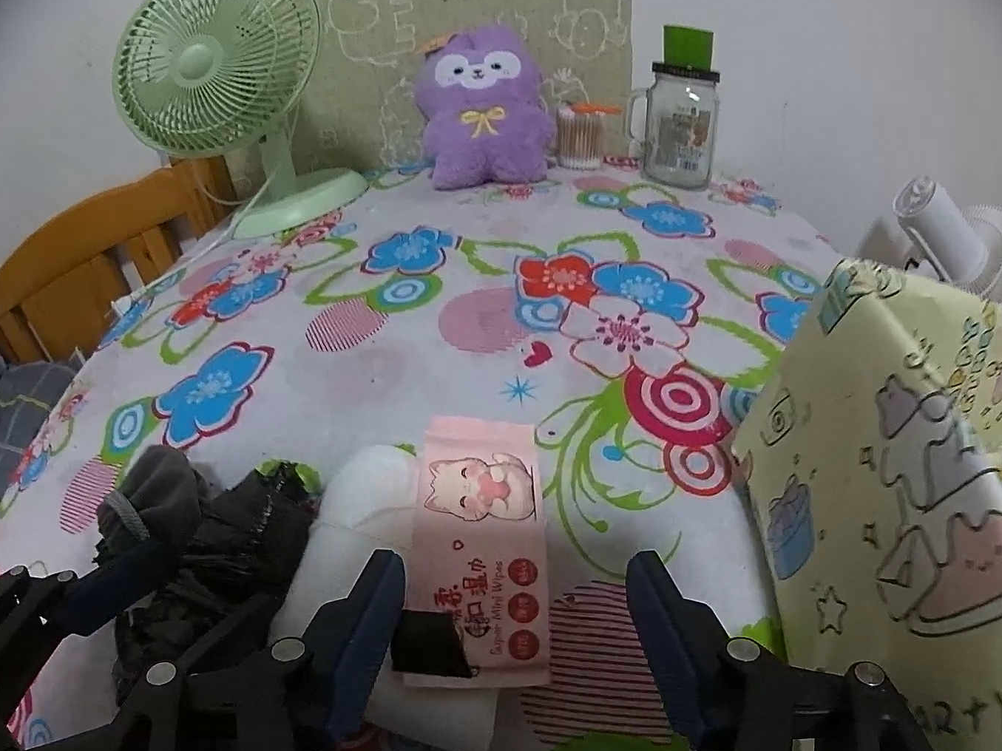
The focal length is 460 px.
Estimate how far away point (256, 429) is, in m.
0.20
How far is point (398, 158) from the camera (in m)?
0.50
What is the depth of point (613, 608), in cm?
13.9
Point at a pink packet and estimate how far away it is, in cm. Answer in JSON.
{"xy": [478, 543], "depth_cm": 12.9}
